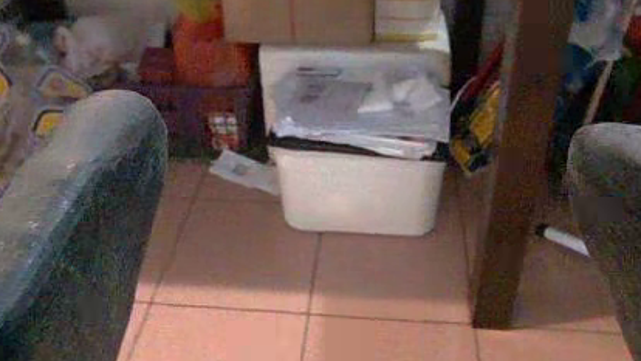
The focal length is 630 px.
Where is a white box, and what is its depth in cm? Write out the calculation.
Pixel: (333, 191)
Opposite edges: (280, 188), (438, 201)
Apparent size = sqrt((438 - 280)^2 + (201 - 188)^2) = 159 px
Physical size ≈ 28.2 cm
Distance = focal length * physical size / apparent size = 630 * 28.2 / 159 = 111.7 cm
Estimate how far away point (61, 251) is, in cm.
6.4
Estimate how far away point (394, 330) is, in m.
1.005
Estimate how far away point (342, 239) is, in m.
1.182
